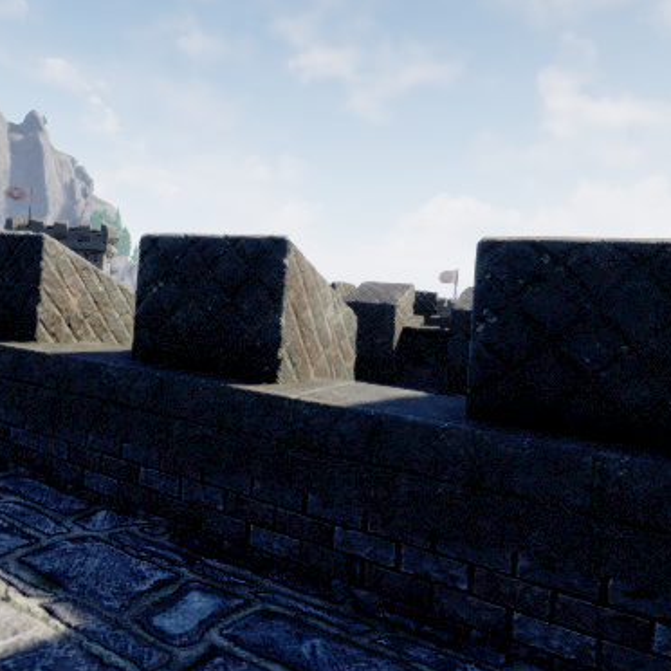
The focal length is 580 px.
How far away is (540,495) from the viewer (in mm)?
2863

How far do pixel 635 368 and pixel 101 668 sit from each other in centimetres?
274

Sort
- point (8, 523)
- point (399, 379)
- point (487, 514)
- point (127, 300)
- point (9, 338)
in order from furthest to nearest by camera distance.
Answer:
point (399, 379) > point (127, 300) > point (9, 338) > point (8, 523) > point (487, 514)

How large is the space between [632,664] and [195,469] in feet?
8.02

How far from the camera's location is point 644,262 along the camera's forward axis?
113 inches

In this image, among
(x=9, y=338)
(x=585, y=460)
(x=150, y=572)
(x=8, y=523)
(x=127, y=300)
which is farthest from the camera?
(x=127, y=300)

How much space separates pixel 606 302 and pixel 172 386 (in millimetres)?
2608

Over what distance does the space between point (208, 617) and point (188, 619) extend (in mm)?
99

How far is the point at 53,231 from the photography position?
201ft

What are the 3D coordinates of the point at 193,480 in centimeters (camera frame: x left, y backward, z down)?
(93, -377, 93)

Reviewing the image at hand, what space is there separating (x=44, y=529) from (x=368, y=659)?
2.21 m

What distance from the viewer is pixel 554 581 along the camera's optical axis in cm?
286

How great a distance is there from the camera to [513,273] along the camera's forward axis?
3134 millimetres

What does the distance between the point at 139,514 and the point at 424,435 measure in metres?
2.15

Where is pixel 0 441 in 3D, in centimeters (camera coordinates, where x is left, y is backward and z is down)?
(282, -467, 88)

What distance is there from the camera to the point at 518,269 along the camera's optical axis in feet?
10.2

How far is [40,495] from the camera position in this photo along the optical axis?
4209 mm

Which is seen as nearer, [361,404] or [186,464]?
[361,404]

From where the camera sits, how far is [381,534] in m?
3.22

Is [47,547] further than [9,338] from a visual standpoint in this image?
No

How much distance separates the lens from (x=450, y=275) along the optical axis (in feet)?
234

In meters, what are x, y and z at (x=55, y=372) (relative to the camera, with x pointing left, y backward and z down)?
(2.20, -4.34, 0.28)

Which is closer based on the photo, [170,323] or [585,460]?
[585,460]
